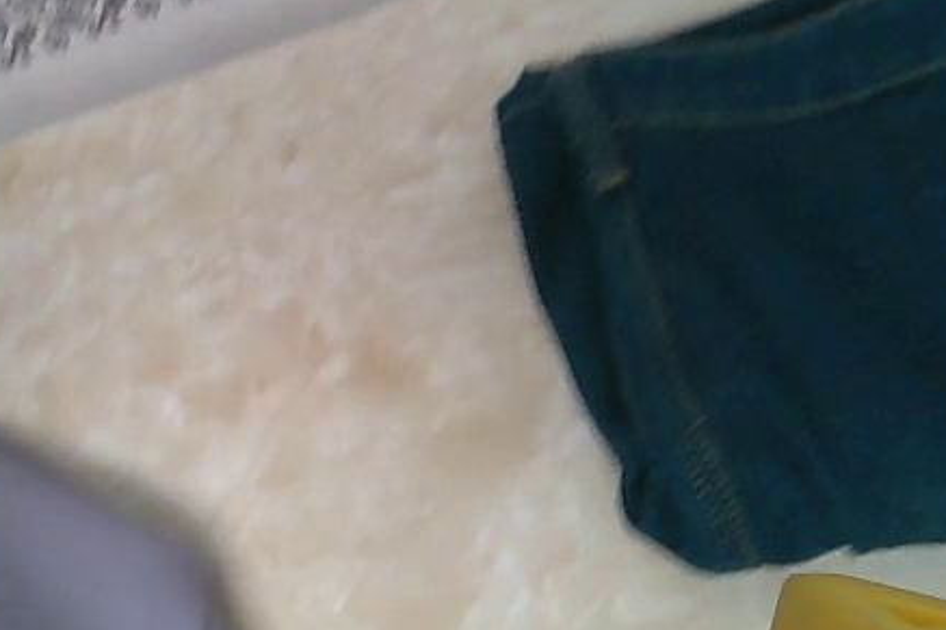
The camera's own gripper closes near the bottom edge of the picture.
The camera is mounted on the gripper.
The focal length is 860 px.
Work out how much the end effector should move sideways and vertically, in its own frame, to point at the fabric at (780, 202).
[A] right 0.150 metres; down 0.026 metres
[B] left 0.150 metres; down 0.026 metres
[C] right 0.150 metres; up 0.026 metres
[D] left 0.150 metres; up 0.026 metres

[A] right 0.150 metres; down 0.026 metres

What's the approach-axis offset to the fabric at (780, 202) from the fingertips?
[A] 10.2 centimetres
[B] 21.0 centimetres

[B] 21.0 centimetres

